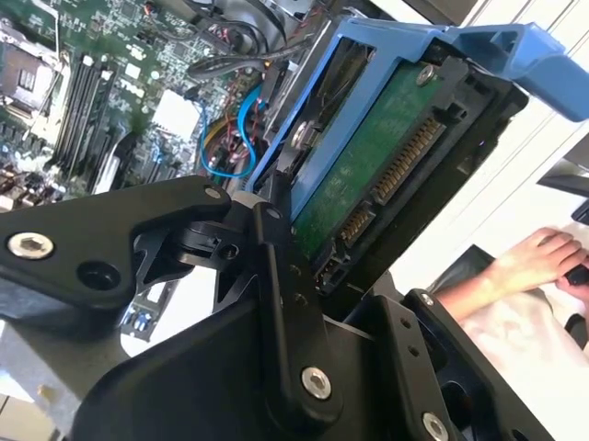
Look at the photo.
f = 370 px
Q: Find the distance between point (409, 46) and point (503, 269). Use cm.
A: approx. 69.2 cm
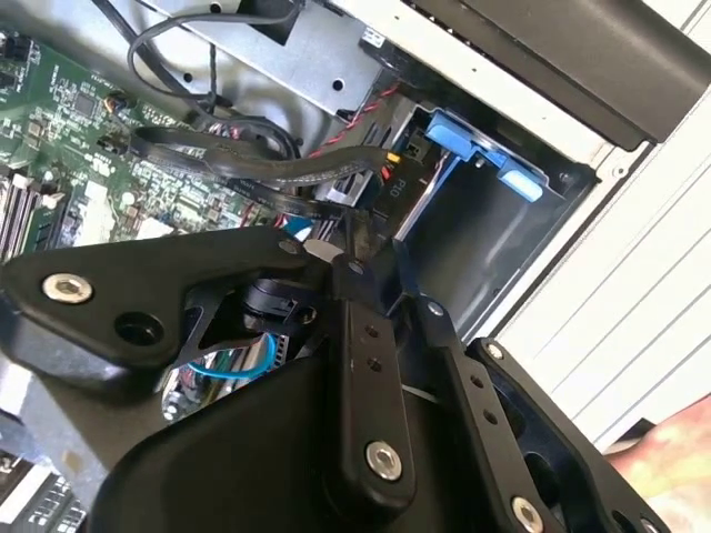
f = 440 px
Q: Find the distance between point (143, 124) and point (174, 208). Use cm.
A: approx. 5.8 cm
